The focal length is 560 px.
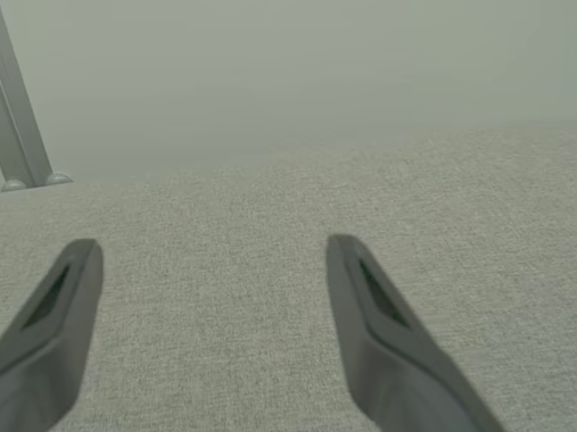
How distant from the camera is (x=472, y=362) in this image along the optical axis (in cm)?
27.3

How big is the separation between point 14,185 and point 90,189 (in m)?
0.400

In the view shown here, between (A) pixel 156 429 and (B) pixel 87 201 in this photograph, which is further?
(B) pixel 87 201

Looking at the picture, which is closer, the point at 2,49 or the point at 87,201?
the point at 87,201

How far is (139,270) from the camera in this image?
1.097 feet

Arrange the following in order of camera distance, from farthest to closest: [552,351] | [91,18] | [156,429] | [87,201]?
[91,18] → [87,201] → [552,351] → [156,429]

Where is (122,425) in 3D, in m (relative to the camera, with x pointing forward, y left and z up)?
(0.241, 0.073, -0.094)

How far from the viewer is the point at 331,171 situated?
1.447 ft

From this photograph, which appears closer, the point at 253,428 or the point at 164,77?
the point at 253,428

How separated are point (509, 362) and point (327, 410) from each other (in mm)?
87

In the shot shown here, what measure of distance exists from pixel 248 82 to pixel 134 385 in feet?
1.787

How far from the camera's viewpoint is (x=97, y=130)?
0.743 meters

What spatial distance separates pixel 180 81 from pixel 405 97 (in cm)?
30.0

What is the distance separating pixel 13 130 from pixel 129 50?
202 millimetres

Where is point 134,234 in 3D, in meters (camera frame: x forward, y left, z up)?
(0.369, 0.103, -0.013)

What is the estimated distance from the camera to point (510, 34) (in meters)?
0.758

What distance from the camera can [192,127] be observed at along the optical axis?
761 mm

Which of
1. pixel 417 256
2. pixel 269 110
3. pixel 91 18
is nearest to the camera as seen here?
pixel 417 256

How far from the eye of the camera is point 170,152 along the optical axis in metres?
0.774

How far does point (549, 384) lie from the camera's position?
0.263 m

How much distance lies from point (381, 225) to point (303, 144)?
0.444 metres

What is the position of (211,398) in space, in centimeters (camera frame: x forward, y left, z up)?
(25.4, 3.5, -8.3)

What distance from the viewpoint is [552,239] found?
35.0 cm
